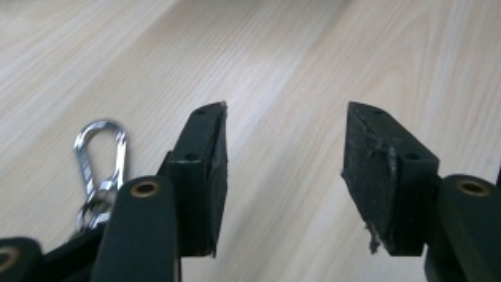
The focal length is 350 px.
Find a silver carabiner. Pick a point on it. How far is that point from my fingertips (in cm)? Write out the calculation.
Where the fingertips would meet: at (288, 128), depth: about 11.4 cm
Silver carabiner: at (100, 193), depth: about 14.3 cm
Forward = object depth - fingertip depth = 14.3 - 11.4 = 2.9 cm
Right of the fingertips: about -7.5 cm
Down from the fingertips: about 2.9 cm
Straight-line distance = sqrt(forward^2 + right^2 + down^2) = sqrt(2.9^2 + (-7.5)^2 + 2.9^2) = 8.5 cm
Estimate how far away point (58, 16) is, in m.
0.189
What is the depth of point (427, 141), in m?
0.168
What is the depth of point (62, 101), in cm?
16.5
